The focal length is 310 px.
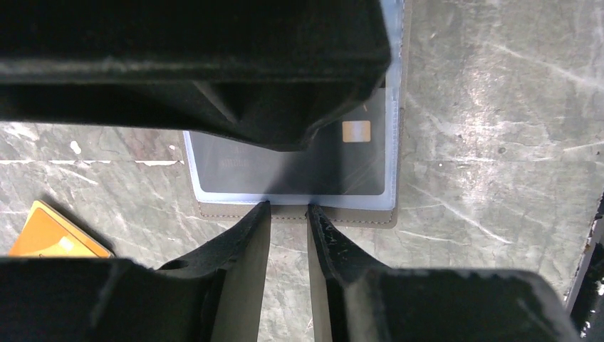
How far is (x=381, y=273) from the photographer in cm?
3.3

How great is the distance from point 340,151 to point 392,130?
0.023m

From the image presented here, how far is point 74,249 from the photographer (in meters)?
0.193

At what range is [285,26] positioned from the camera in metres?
0.035

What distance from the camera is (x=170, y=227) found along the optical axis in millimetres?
179

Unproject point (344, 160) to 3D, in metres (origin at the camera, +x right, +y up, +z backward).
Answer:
(0.018, 0.005, -0.131)

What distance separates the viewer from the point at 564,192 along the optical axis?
129 mm

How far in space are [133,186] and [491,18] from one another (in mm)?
186

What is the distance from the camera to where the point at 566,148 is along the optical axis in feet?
0.400

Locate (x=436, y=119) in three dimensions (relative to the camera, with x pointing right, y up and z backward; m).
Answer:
(0.056, 0.022, -0.127)

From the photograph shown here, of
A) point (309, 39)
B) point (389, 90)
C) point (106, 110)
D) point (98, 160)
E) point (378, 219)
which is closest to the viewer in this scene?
point (309, 39)

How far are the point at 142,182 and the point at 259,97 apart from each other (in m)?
0.128

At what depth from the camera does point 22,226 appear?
0.672ft

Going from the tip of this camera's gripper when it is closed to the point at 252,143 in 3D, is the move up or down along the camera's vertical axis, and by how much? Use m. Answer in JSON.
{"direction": "up", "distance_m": 0.027}

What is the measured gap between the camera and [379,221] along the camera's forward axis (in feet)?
0.482

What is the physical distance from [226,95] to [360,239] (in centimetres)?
11.4

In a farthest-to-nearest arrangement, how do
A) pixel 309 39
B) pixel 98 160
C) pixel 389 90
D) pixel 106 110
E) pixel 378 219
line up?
pixel 98 160, pixel 378 219, pixel 389 90, pixel 106 110, pixel 309 39

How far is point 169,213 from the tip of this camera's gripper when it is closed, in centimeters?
7.4

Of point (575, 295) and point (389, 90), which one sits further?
point (575, 295)

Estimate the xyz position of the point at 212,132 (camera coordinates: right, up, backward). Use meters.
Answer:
(-0.026, 0.012, -0.089)

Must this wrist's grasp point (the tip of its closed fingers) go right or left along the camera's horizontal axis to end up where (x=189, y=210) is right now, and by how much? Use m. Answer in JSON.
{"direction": "left", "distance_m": 0.057}

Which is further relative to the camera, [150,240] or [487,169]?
[150,240]

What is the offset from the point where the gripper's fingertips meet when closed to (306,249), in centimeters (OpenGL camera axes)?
(0.9, -2.4, -1.7)

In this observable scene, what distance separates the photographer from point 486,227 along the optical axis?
0.141 m

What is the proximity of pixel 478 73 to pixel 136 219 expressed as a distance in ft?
0.625

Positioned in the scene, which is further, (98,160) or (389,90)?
(98,160)
